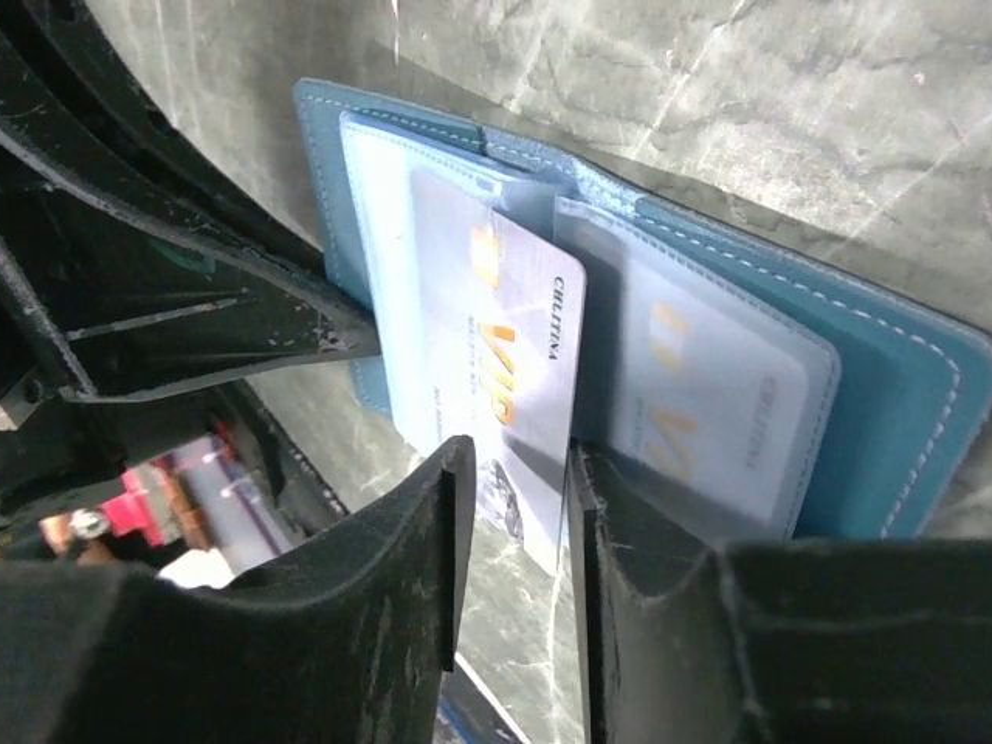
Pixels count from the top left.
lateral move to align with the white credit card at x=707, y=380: Right 0.032 m.
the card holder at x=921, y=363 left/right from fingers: Right 0.055 m.
